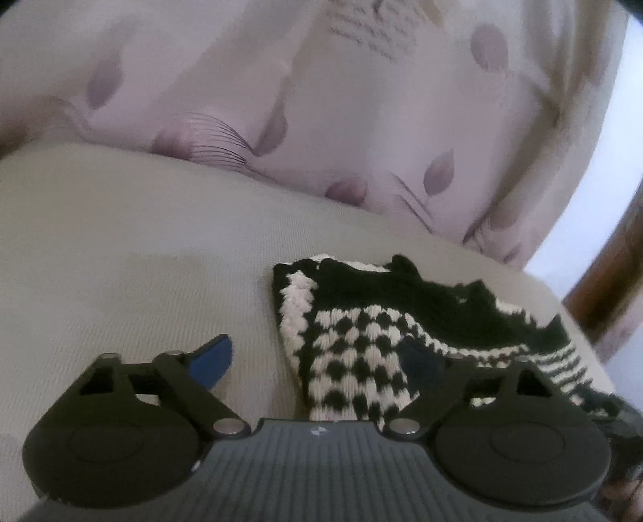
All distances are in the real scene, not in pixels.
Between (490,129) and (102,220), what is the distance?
52.9 centimetres

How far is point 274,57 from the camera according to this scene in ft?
0.88

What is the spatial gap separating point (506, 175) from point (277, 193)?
1.287 ft

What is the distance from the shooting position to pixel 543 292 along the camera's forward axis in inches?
23.40

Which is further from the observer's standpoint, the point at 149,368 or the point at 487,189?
the point at 487,189

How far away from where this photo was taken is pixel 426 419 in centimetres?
6.2

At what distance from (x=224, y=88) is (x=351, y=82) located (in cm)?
14.6

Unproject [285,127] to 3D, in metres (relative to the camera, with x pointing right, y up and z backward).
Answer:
(-0.041, 0.163, -0.327)

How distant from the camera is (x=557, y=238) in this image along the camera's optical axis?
23.11 inches

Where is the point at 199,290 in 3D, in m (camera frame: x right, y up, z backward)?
(-0.087, -0.018, -0.205)

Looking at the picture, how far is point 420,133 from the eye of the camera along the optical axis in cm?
37.5

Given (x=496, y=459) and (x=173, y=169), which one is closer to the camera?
(x=496, y=459)

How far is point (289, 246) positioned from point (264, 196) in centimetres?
9.8

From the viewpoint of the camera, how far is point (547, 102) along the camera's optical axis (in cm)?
33.5

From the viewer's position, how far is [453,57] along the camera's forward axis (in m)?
0.30

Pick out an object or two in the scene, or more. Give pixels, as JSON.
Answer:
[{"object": "black-and-white knitted garment", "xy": [354, 353]}]

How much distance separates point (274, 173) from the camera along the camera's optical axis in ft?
1.20

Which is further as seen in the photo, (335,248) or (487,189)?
(487,189)
